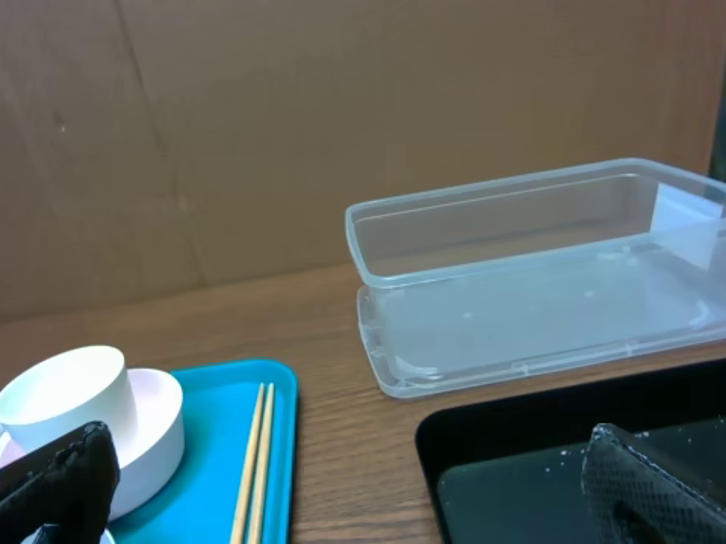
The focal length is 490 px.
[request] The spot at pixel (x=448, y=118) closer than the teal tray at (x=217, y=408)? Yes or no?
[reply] No.
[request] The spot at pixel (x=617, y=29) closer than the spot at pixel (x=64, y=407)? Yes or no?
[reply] No.
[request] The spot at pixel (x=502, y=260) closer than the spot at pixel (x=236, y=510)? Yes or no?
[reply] No.
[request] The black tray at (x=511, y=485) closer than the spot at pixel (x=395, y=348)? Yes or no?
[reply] Yes.
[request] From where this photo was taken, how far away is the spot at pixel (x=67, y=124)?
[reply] 538 mm.
